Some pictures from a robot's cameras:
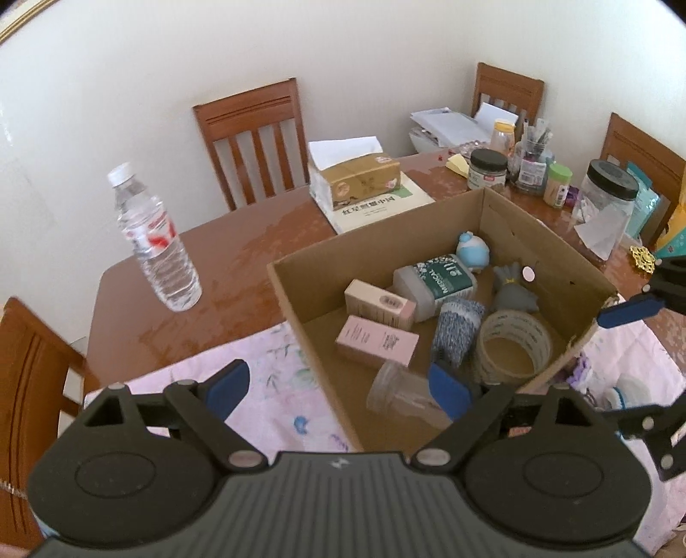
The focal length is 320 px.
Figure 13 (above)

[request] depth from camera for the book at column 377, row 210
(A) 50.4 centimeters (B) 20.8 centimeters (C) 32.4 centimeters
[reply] (A)
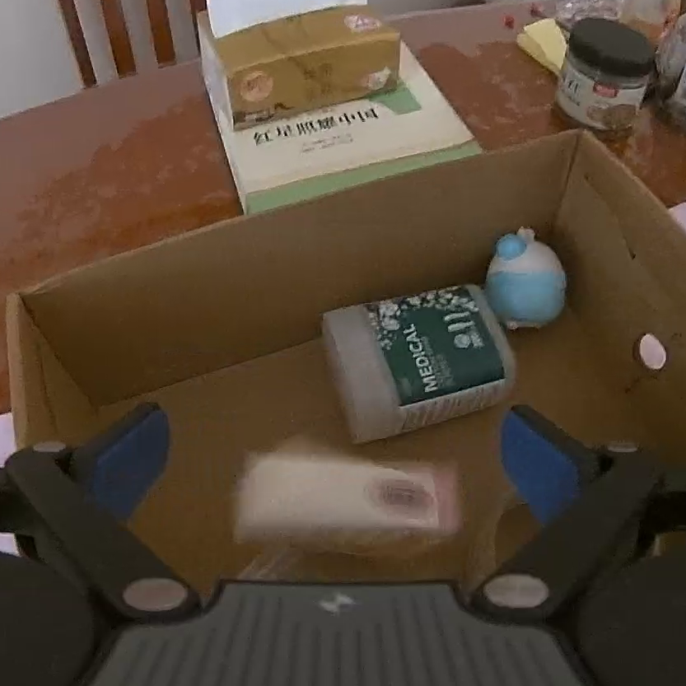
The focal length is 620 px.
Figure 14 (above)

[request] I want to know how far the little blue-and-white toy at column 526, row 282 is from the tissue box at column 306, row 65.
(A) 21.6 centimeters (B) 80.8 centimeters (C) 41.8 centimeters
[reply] (A)
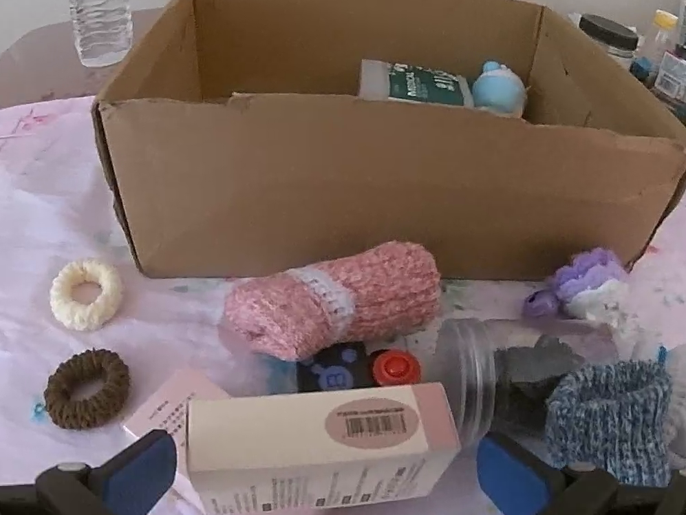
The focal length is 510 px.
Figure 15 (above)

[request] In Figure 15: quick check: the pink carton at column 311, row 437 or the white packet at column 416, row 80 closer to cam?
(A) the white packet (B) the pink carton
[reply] (B)
